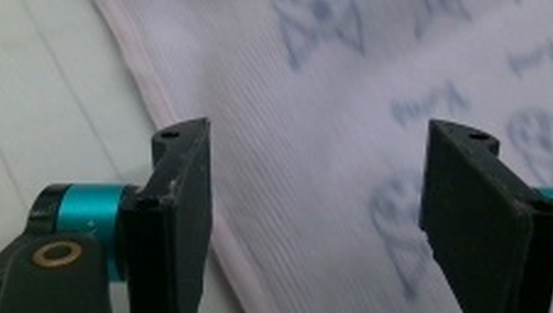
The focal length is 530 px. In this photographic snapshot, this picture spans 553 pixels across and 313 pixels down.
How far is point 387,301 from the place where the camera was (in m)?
0.12

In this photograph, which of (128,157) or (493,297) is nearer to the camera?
(493,297)

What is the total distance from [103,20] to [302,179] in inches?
2.65

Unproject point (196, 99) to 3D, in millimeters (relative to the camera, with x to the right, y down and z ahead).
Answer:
(-17, -13, 115)

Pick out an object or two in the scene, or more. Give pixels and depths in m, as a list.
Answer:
- garment (483, 1): 0.185 m

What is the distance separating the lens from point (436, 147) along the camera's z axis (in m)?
0.10

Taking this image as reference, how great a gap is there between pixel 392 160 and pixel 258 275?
0.136 ft

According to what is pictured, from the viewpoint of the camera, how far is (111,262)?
0.07m

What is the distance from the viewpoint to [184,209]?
0.245 ft

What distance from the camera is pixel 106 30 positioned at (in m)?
0.14

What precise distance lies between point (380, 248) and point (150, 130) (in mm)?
60

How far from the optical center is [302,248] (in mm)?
118

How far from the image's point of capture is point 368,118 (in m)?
0.13

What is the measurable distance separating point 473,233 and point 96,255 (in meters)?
0.06

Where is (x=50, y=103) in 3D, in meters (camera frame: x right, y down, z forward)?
(-0.052, -0.012, 0.120)

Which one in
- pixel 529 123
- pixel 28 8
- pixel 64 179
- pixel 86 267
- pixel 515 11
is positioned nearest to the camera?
pixel 86 267

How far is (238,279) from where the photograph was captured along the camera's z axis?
110 mm

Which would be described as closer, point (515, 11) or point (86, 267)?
point (86, 267)
